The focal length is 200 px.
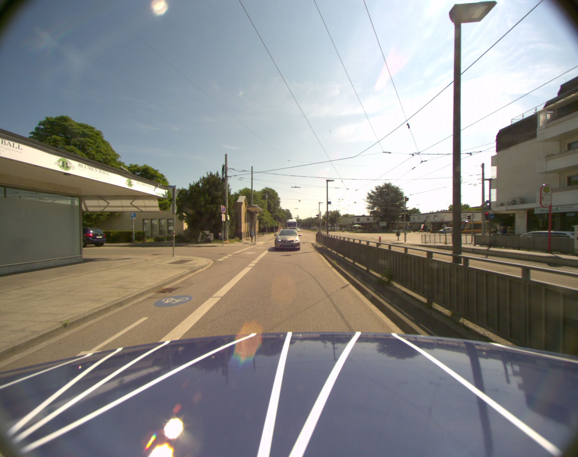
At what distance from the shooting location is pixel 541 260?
9.22m

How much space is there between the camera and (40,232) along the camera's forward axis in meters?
6.96

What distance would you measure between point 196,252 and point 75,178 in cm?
807

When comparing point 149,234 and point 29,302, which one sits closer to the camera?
point 29,302

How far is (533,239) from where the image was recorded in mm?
11375

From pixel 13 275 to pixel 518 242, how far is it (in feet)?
75.4

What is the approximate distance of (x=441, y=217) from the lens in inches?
2674

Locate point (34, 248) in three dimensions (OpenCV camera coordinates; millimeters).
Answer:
(-8590, 581, 6817)

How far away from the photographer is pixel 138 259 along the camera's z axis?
10.5m

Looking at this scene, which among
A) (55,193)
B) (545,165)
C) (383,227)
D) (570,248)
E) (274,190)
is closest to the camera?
(55,193)

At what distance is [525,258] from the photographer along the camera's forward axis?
983 cm

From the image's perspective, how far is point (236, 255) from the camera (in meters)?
12.3

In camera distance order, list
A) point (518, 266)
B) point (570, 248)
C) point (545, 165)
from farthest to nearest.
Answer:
point (545, 165)
point (570, 248)
point (518, 266)

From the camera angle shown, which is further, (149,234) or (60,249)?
(149,234)

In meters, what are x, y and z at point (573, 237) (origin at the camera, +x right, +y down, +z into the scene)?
(13.20, 0.33, 9.46)

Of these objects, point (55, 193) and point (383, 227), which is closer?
point (55, 193)

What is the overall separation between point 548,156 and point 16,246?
32.6 metres

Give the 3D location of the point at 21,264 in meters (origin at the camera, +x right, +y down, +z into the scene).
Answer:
(-8.60, 1.08, 6.48)

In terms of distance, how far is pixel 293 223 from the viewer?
50.7m

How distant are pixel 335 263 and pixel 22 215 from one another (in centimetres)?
1086

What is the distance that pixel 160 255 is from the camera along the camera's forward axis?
12.2 metres

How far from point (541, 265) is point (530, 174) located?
1762 centimetres

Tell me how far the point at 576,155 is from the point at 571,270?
14.6m
